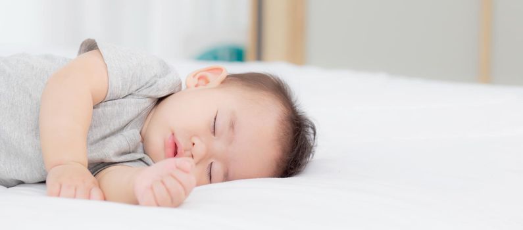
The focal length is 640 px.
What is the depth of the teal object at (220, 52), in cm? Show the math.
Opposite edges: (196, 56), (245, 56)
Real size ≈ 28.6 cm
Size in pixels = 245 - 196 = 49 px
Distance = focal length · real size / size in pixels = 640 · 28.6 / 49 = 373.6 cm
